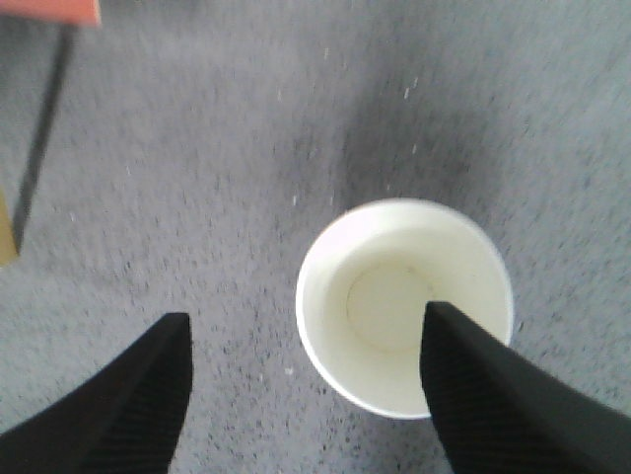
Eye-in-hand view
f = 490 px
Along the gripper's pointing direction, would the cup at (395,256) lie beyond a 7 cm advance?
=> Yes
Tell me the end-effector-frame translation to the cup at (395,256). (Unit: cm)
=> 5.3 cm to the right; 5.0 cm down; 14.6 cm forward
